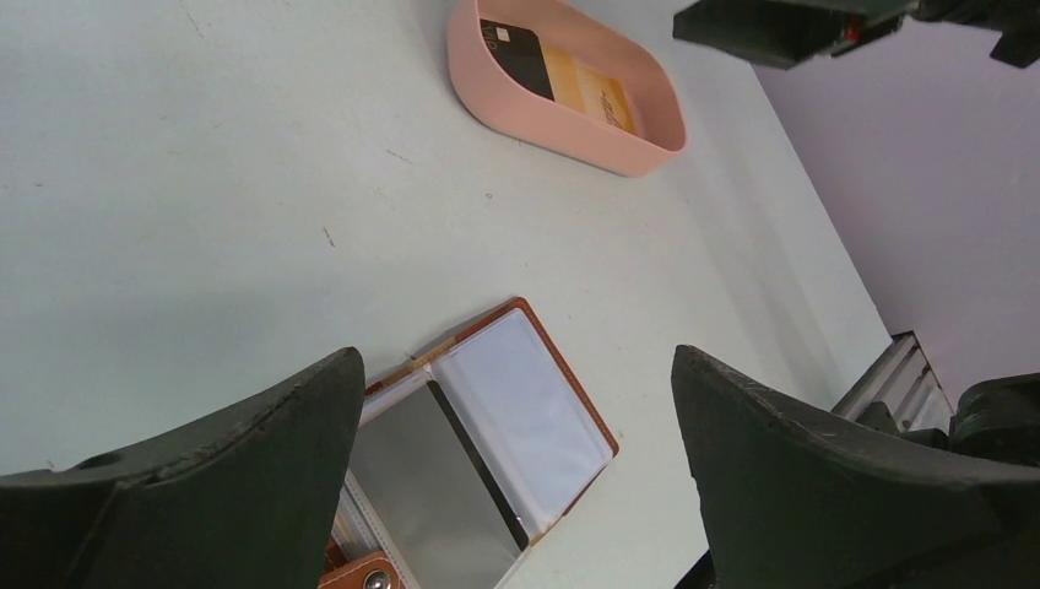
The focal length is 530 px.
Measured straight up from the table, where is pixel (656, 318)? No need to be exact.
0 cm
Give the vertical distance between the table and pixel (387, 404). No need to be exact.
2 cm
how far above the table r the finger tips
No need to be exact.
11 cm
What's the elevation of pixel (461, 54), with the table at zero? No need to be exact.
2 cm
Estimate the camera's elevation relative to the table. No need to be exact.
22 cm
